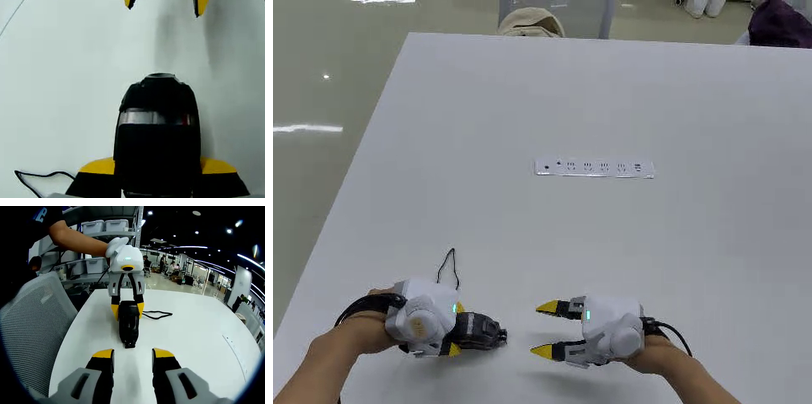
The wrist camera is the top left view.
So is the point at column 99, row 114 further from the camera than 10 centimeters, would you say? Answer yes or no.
Yes.
